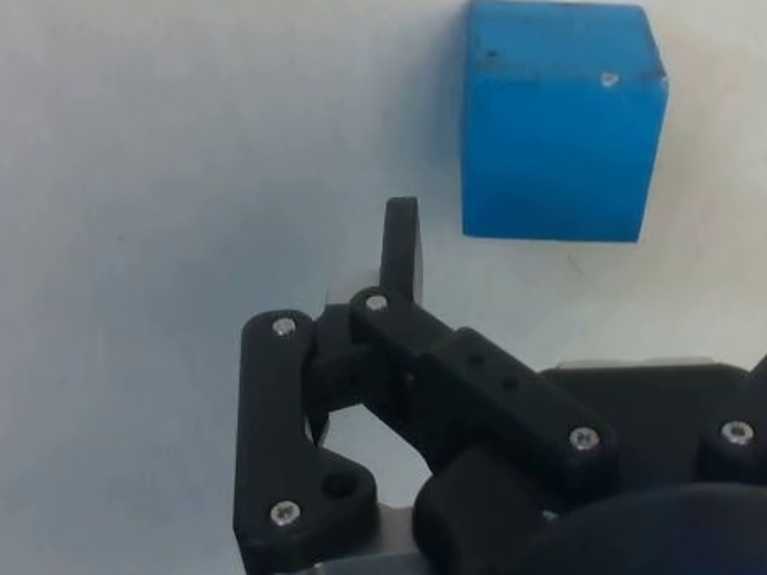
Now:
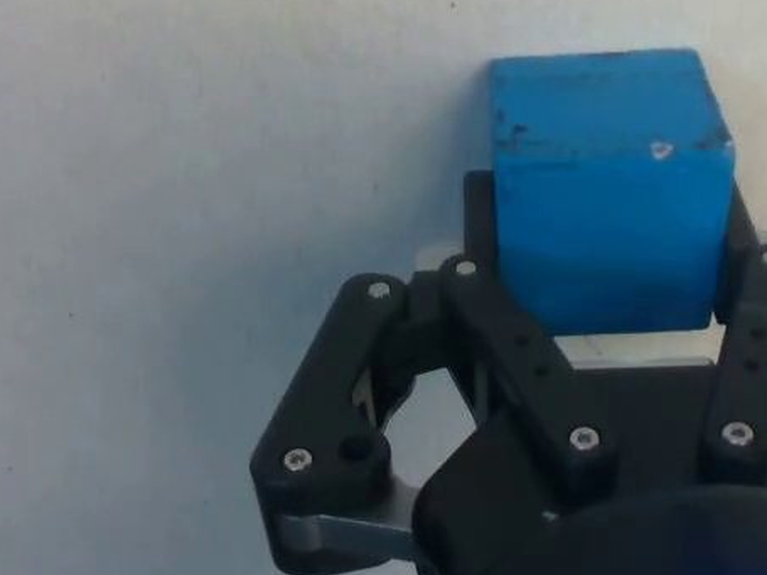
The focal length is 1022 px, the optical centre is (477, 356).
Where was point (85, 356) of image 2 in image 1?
[124, 280]
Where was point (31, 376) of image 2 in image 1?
[76, 299]
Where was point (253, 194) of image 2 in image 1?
[271, 131]
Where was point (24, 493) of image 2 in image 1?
[67, 409]
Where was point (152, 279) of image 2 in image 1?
[183, 208]
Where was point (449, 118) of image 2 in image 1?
[437, 63]
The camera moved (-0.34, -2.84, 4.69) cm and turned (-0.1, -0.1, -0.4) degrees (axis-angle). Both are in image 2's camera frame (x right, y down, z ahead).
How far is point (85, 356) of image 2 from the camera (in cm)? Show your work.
Same point in image 1: (124, 280)
Lens distortion: small
Corrected for the turn = (124, 280) rotated by (0.1, 0.1, 0.4) degrees = (126, 276)
Shift in y = 276 - 356 = -80 px
Pixels from centre = 276 - 356 = -80 px
Depth = (focal length * move down - pixels from centre * move ahead) / shift = (1022 * (-2.84) - (-80) * 4.69) / (-80) = (-2902.48 - (-375.2)) / (-80) = -2527.28 / (-80) = 31.6 cm
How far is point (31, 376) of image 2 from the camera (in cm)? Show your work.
Same point in image 1: (76, 299)
Lens distortion: small
Corrected for the turn = (76, 299) rotated by (0.1, 0.1, 0.4) degrees = (78, 294)
Shift in y = 294 - 376 = -82 px
Pixels from centre = 294 - 356 = -62 px
Depth = (focal length * move down - pixels from centre * move ahead) / shift = (1022 * (-2.84) - (-62) * 4.69) / (-82) = (-2902.48 - (-290.78)) / (-82) = -2611.7 / (-82) = 31.8 cm
